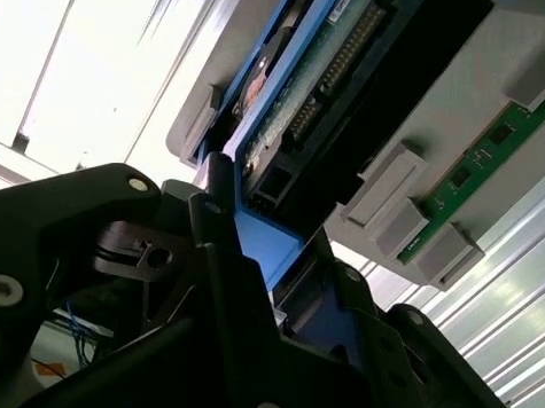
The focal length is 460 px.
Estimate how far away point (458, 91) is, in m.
0.241
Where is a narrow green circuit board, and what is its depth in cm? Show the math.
Position in the image: (518, 124)
Endpoints: (474, 143), (499, 167)
Size in the image = √((499 − 474)² + (167 − 143)²) = 35 px
Actual size ≈ 2.0 cm
Distance from the camera = focal length × actual size ÷ size in the image = 460 × 2.0 ÷ 35 = 26.3 cm
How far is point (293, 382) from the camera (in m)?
0.073
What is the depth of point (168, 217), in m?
0.112
